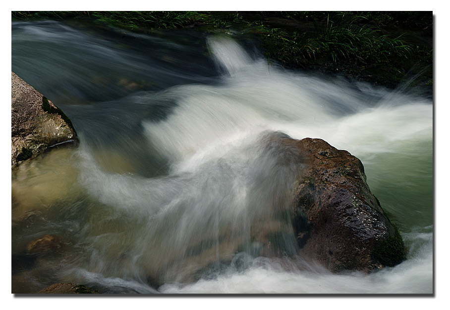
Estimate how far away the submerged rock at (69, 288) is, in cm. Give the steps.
Edge pixels: (38, 292), (99, 292)
Actual size ≈ 34.8 cm
Size in the image = 99 - 38 = 61 px
Focal length ≈ 370 px
Distance = focal length * actual size / size in the image = 370 * 34.8 / 61 = 211.1 cm
